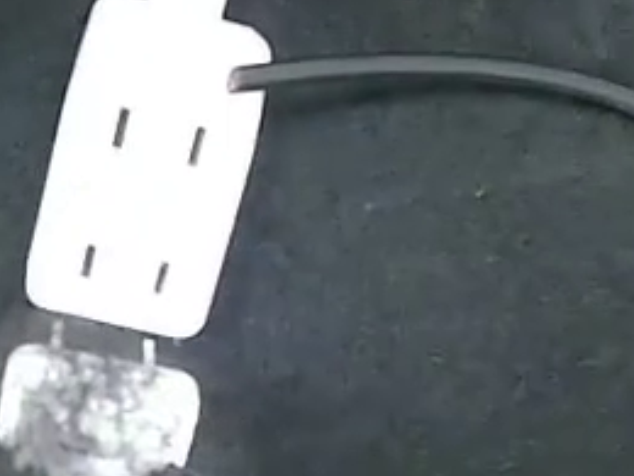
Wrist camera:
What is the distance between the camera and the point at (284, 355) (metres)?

0.203 metres

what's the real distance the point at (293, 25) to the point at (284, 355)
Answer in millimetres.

58 millimetres

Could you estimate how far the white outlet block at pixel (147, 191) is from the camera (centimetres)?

17.0 centimetres

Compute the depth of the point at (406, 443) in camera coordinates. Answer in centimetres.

21.3 centimetres

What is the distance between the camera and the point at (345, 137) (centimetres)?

19.2 centimetres

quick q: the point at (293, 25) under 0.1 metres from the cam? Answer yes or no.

No

